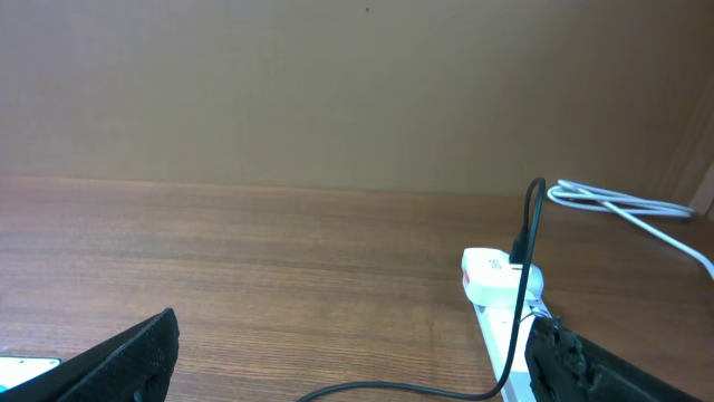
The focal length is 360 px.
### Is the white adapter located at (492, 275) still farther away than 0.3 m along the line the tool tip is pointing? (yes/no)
No.

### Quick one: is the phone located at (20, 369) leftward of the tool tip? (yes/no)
Yes.

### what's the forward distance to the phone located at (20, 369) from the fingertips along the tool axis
5.4 in.

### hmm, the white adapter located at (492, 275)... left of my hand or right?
Right.

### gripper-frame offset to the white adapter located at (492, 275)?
Right by 5.0 in, down by 5.2 in and forward by 8.1 in.

